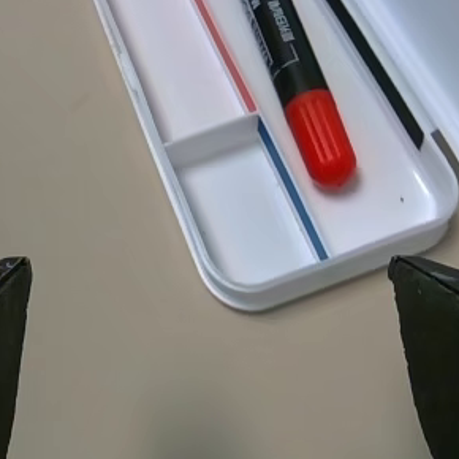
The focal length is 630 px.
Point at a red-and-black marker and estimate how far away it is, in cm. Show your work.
Pixel: (311, 110)
Edges: (265, 63), (310, 45)
Size in the image = sqrt((310 - 265)^2 + (63 - 45)^2) = 48 px
Physical size ≈ 1.7 cm
Distance from the camera = focal length * physical size / size in the image = 630 * 1.7 / 48 = 22.3 cm
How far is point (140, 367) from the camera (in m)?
0.201
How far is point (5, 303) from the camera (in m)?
0.107
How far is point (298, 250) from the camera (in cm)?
20.7
